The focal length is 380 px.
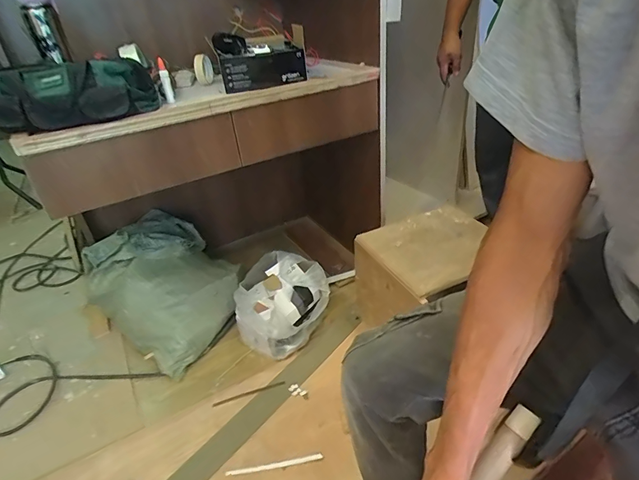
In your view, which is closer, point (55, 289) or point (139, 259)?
point (139, 259)

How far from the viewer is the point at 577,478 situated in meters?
0.522

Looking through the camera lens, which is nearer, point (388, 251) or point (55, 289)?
point (388, 251)

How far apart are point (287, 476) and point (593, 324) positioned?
778 mm

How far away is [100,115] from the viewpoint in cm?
79.6

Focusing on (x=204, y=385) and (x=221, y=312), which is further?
(x=221, y=312)

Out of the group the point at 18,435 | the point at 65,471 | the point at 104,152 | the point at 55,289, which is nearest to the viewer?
the point at 104,152

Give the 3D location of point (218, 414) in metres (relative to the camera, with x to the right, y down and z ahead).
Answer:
(-0.276, 0.479, 1.053)

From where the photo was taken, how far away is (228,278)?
4.457ft

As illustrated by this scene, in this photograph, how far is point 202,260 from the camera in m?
1.395

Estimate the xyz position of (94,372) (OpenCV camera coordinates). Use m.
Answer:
(-0.767, 0.450, 1.308)

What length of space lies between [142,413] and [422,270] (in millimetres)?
884

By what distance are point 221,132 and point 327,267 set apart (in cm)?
101.5

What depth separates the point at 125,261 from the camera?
4.174ft

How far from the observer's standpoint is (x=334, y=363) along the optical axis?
118.3 cm

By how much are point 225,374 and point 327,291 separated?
40.9cm

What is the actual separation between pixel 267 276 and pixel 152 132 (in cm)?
57.3

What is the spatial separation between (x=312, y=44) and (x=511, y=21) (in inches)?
44.55

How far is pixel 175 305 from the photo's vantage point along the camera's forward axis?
123.6cm

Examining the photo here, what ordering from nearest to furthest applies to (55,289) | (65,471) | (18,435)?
(65,471) → (18,435) → (55,289)

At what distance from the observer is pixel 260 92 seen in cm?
100.2

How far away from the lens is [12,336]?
1310 millimetres

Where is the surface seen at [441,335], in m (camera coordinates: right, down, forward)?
(0.153, 0.120, 0.483)
